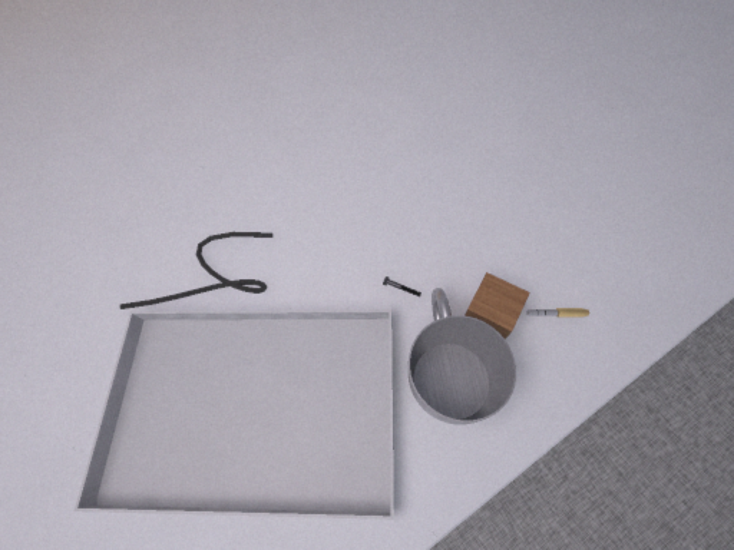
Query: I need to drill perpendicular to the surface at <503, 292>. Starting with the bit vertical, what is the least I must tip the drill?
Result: 0°.
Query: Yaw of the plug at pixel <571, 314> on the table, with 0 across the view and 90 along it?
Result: 1°.
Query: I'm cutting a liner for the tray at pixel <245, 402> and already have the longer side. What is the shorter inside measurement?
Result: 17.5 cm.
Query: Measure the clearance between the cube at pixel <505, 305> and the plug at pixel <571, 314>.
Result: 0.9 cm.
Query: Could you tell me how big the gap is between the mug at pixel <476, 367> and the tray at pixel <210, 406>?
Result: 1.5 cm.
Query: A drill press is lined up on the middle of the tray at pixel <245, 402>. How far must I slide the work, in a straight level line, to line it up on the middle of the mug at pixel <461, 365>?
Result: 19.3 cm.
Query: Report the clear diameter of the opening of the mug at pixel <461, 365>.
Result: 8.3 cm.
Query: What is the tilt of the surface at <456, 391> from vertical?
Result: 90°.
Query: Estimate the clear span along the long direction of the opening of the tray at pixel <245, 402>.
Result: 26.6 cm.
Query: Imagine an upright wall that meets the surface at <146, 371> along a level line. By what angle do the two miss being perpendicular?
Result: 0°.
